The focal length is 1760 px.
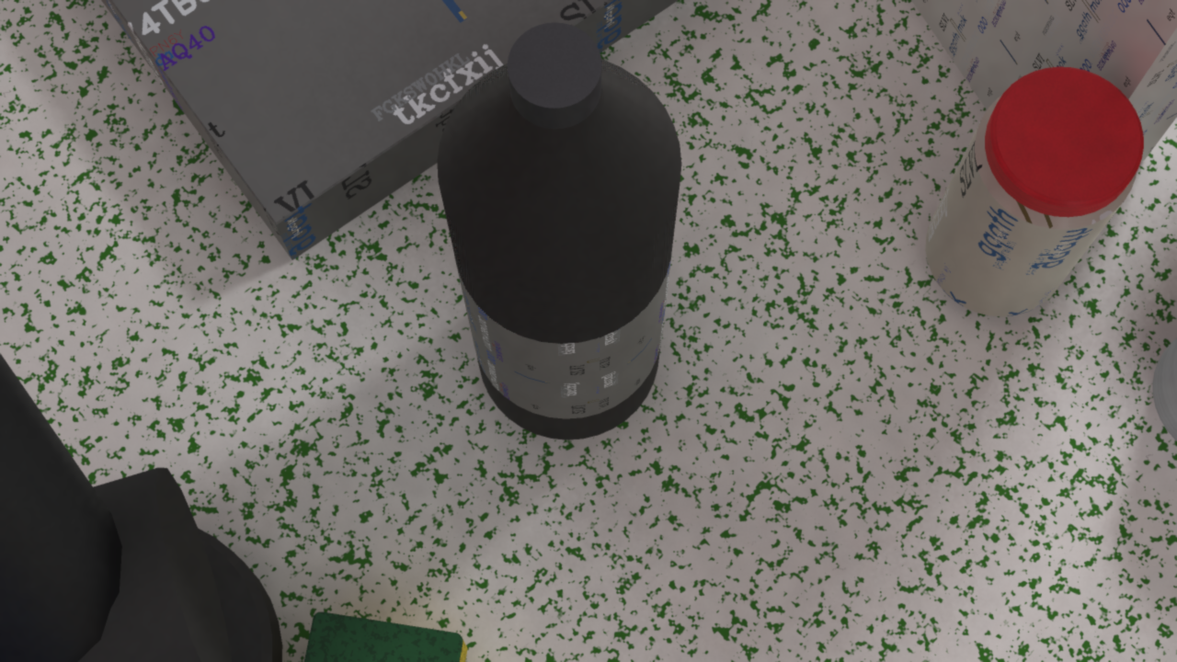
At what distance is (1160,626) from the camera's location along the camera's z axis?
813 mm

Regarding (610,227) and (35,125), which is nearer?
(610,227)

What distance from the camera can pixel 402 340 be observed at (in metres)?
0.857

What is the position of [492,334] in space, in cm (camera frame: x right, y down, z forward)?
(-3.9, 0.1, 71.8)

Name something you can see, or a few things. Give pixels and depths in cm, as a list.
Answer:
- bottle (562, 231): 60.5 cm

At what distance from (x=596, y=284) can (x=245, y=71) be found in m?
0.293

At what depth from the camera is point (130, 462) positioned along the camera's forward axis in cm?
83.9

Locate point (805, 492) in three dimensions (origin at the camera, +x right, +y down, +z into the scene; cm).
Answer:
(10.3, 7.6, 83.3)

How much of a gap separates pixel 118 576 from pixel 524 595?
0.230 meters

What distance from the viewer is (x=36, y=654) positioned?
2.046ft

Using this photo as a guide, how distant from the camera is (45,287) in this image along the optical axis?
86.6 cm

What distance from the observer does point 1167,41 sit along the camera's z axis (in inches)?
27.70

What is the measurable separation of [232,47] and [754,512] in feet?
1.101

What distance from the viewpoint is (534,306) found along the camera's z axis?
65.3cm

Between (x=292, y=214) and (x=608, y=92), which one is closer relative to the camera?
(x=608, y=92)

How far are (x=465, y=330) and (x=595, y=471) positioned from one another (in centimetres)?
9.4

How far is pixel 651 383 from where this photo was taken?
2.758ft

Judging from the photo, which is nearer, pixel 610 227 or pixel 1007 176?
pixel 610 227
